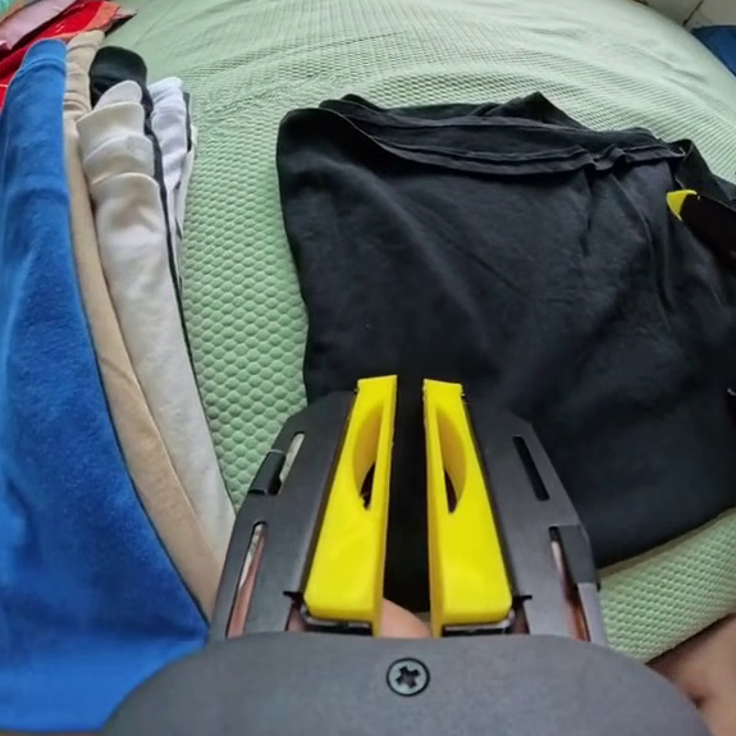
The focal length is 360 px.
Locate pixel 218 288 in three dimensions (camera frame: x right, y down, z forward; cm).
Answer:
(-8.0, -4.3, 18.3)

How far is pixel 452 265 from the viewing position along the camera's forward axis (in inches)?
7.24

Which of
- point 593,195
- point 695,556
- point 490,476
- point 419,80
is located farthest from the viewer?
point 419,80

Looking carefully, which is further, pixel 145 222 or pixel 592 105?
pixel 592 105

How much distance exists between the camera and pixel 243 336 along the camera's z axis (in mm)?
176

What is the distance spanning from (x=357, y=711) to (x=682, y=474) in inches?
8.89

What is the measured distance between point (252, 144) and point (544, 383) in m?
0.239

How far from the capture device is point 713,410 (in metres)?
0.167

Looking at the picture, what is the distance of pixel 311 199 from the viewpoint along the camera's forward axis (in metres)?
0.194

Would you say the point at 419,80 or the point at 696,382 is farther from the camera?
the point at 419,80

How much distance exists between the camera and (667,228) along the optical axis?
0.200 meters

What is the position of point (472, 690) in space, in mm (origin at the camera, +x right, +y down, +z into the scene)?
(14, 48, 38)

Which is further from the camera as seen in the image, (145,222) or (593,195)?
(593,195)

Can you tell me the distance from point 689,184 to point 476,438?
1.099ft

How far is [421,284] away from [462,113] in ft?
0.536

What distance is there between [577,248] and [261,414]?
20.5cm

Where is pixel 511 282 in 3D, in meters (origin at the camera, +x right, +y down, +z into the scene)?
(0.078, -0.049, 0.185)

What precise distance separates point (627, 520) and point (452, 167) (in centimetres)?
23.4

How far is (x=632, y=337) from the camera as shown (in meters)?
0.181

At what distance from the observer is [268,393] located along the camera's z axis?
0.555 ft

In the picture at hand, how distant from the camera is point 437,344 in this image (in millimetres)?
173

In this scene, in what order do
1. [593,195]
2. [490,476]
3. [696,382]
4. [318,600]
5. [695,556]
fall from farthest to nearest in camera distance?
[593,195], [696,382], [695,556], [490,476], [318,600]

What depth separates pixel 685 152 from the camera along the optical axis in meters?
0.218
